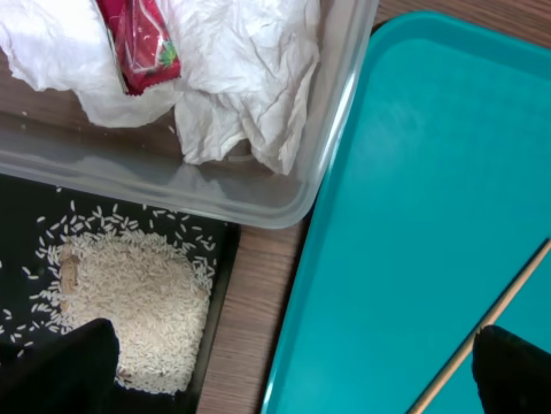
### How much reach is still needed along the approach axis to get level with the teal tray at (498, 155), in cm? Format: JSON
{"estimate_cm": 20.7}

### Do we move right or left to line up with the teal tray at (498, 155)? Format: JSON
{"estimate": "right"}

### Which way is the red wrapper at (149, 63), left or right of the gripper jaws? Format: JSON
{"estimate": "left"}

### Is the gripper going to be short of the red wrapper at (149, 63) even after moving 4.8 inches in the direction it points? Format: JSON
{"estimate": true}

